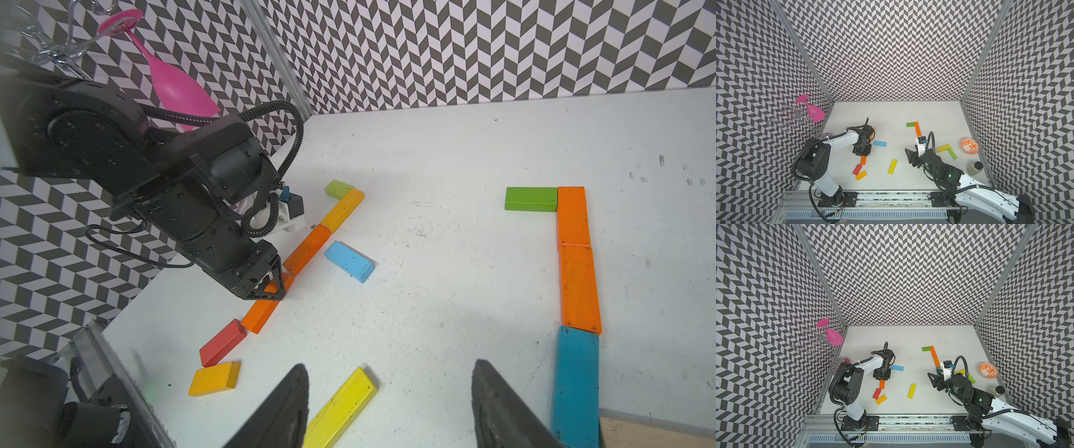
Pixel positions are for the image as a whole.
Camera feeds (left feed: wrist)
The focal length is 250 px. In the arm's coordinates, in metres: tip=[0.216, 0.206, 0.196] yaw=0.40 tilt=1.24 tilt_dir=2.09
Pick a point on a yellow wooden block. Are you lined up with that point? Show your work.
Yellow wooden block: at (340, 404)
Going straight down, the gripper lands at: (443, 439)
Error right in the picture: about -0.098 m
Error up in the picture: about 0.028 m
Picture right, in the arm's axes = (cos(yaw), sin(yaw)) = (cos(0.40), sin(0.40)) = (0.921, 0.389)
Picture up, in the arm's axes = (-sin(yaw), cos(yaw)) = (-0.389, 0.921)
Move = error right * picture right + error up * picture up = -0.098 * (0.921, 0.389) + 0.028 * (-0.389, 0.921) = (-0.101, -0.012) m
Goal = tip + move = (0.216, 0.206) + (-0.101, -0.012) = (0.115, 0.194) m
Distance to move = sqrt((-0.101)^2 + (-0.012)^2) = 0.102 m
Lined up (within 0.02 m)? 0.102 >= 0.02, so no
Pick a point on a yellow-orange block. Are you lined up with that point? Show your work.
Yellow-orange block: at (215, 377)
Going straight down, the gripper lands at: (443, 439)
Error right in the picture: about -0.275 m
Error up in the picture: about 0.063 m
Picture right, in the arm's axes = (cos(yaw), sin(yaw)) = (cos(0.40), sin(0.40)) = (0.921, 0.389)
Picture up, in the arm's axes = (-sin(yaw), cos(yaw)) = (-0.389, 0.921)
Move = error right * picture right + error up * picture up = -0.275 * (0.921, 0.389) + 0.063 * (-0.389, 0.921) = (-0.278, -0.049) m
Goal = tip + move = (0.216, 0.206) + (-0.278, -0.049) = (-0.062, 0.157) m
Distance to move = sqrt((-0.278)^2 + (-0.049)^2) = 0.282 m
Lined up (within 0.02 m)? 0.282 >= 0.02, so no
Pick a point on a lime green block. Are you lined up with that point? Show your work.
Lime green block: at (338, 187)
Going straight down, the gripper lands at: (443, 439)
Error right in the picture: about -0.131 m
Error up in the picture: about 0.365 m
Picture right, in the arm's axes = (cos(yaw), sin(yaw)) = (cos(0.40), sin(0.40)) = (0.921, 0.389)
Picture up, in the arm's axes = (-sin(yaw), cos(yaw)) = (-0.389, 0.921)
Move = error right * picture right + error up * picture up = -0.131 * (0.921, 0.389) + 0.365 * (-0.389, 0.921) = (-0.263, 0.285) m
Goal = tip + move = (0.216, 0.206) + (-0.263, 0.285) = (-0.047, 0.491) m
Distance to move = sqrt((-0.263)^2 + 0.285^2) = 0.388 m
Lined up (within 0.02 m)? 0.388 >= 0.02, so no
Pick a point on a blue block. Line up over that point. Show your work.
Blue block: at (575, 383)
Going straight down, the gripper lands at: (443, 439)
Error right in the picture: about 0.114 m
Error up in the picture: about 0.031 m
Picture right, in the arm's axes = (cos(yaw), sin(yaw)) = (cos(0.40), sin(0.40)) = (0.921, 0.389)
Picture up, in the arm's axes = (-sin(yaw), cos(yaw)) = (-0.389, 0.921)
Move = error right * picture right + error up * picture up = 0.114 * (0.921, 0.389) + 0.031 * (-0.389, 0.921) = (0.093, 0.073) m
Goal = tip + move = (0.216, 0.206) + (0.093, 0.073) = (0.309, 0.279) m
Distance to move = sqrt(0.093^2 + 0.073^2) = 0.118 m
Lined up before the move (within 0.02 m)? 0.118 >= 0.02, so no
